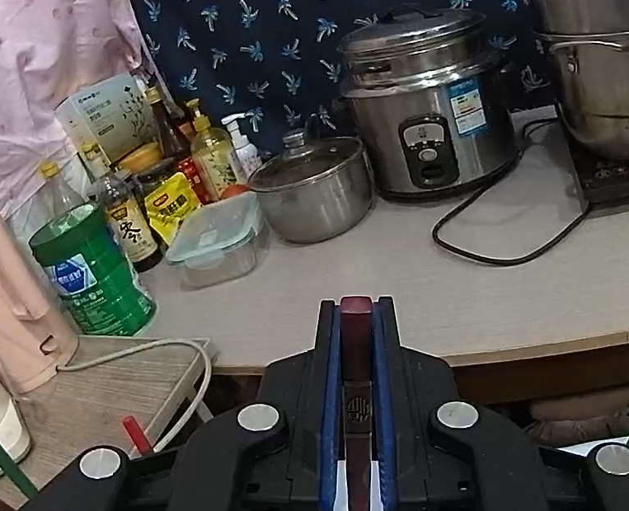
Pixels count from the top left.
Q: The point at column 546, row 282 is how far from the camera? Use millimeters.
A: 509 mm
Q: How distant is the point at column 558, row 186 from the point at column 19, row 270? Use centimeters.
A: 73.3 cm
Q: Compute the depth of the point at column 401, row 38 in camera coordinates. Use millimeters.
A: 646 mm
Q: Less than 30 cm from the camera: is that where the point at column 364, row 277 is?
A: no
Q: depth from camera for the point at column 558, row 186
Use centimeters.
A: 67.0 cm
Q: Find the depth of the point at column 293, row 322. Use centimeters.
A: 62.4 cm
